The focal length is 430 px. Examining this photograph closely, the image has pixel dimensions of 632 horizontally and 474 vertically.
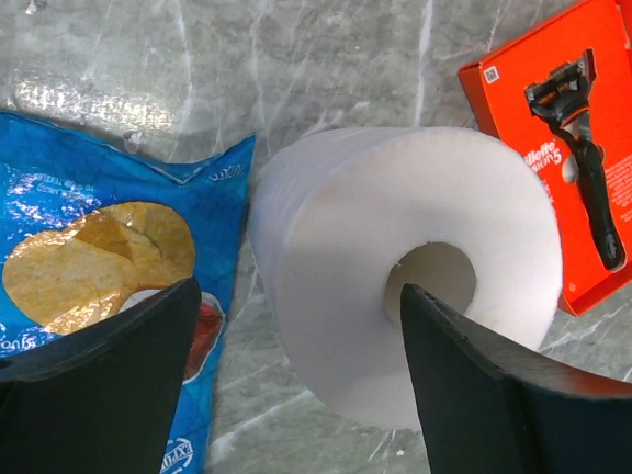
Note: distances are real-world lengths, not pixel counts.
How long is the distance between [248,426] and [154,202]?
0.159 metres

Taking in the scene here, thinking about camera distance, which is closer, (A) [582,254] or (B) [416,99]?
(B) [416,99]

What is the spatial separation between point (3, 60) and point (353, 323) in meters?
0.189

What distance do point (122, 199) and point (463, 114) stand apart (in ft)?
0.610

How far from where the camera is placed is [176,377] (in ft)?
0.415

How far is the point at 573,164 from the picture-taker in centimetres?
25.6

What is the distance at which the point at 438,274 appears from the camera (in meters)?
0.153

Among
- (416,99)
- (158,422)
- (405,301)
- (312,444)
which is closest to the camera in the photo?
(158,422)

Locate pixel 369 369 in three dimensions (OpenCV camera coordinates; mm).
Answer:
(19, 46, 149)

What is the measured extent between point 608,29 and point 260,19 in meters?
0.192

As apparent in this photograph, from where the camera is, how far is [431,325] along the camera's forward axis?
109 mm

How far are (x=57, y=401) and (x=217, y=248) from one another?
0.467ft

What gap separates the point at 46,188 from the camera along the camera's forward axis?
0.156m

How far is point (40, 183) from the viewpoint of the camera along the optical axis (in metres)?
0.156

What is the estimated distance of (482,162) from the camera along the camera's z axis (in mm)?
140

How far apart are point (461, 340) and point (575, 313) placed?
0.732 feet

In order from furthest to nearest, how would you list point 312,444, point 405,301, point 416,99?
point 312,444
point 416,99
point 405,301

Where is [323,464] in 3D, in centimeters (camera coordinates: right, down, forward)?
(0.5, 14.9, 27.9)

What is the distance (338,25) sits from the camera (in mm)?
217

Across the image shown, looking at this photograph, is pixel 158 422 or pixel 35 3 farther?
pixel 35 3

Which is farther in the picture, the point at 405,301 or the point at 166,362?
the point at 405,301

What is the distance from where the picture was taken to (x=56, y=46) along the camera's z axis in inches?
7.52

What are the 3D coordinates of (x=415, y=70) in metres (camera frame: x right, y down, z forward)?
(0.054, -0.090, 0.232)
